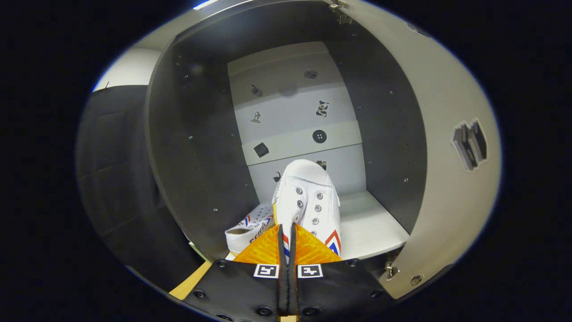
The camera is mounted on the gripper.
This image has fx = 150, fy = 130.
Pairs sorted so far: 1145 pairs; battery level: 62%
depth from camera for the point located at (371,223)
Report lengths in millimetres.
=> about 241 mm
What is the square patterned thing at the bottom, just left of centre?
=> A black-and-white marker
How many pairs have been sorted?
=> 1145 pairs
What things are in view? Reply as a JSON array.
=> ["white shoes", "cabinet", "gripper with orange fingers", "black-and-white markers", "cabinet door"]
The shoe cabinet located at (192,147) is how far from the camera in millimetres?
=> about 215 mm
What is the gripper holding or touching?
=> The gripper appears to be holding a white shoe.
